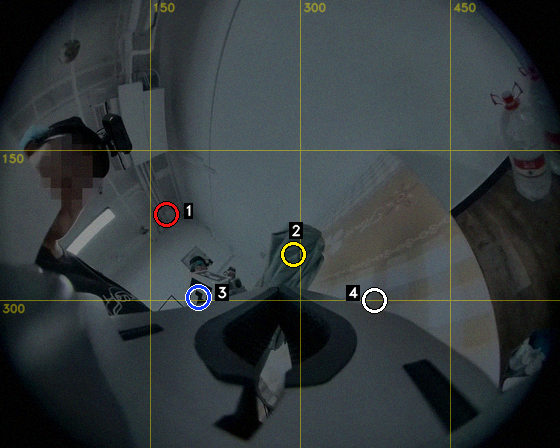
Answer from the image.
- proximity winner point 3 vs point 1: point 3
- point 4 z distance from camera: 7.1 inches
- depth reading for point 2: 7.4 inches
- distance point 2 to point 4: 6.7 inches
